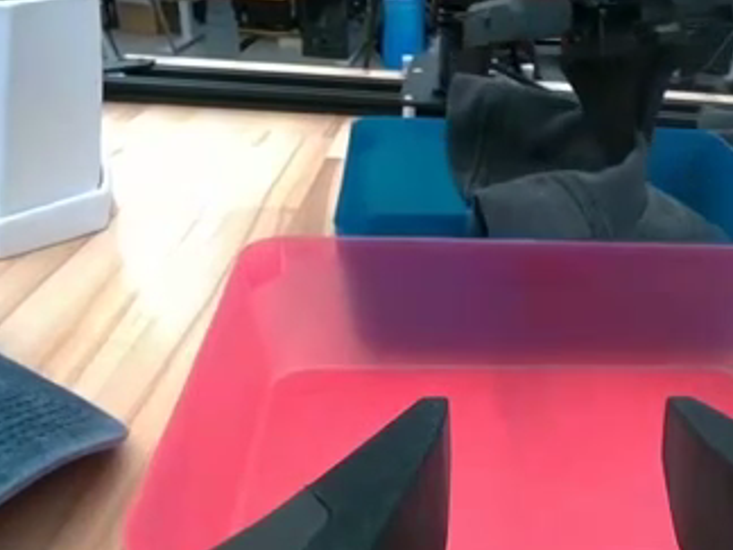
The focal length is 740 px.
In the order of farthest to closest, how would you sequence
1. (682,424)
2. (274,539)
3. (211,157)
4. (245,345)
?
(211,157), (245,345), (682,424), (274,539)

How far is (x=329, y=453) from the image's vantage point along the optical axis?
1.041 feet

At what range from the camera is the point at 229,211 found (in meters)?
0.550

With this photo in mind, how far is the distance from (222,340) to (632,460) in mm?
178

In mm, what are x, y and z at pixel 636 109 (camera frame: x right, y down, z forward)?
(150, -93, 394)

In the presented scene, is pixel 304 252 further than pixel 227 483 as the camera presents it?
Yes

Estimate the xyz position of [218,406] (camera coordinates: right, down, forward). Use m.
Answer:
(-0.052, 0.048, 0.275)

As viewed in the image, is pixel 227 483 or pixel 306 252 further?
pixel 306 252

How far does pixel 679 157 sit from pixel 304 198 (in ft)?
0.911

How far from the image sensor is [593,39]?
376 mm

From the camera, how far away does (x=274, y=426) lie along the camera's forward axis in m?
0.334

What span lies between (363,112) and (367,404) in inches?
18.61

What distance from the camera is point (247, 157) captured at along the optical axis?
644 millimetres

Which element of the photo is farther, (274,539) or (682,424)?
(682,424)

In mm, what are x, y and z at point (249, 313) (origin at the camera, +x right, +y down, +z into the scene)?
(-49, 17, 333)

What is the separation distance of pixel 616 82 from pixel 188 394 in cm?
27.6

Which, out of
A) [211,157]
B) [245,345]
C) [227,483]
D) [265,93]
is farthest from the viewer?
[265,93]

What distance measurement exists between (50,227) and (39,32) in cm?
11.6

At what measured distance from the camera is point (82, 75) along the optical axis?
1.592 ft

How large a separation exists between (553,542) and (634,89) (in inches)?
9.79

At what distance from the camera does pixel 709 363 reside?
14.04 inches

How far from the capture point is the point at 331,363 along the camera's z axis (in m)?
0.369

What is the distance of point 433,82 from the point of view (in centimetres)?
76.1
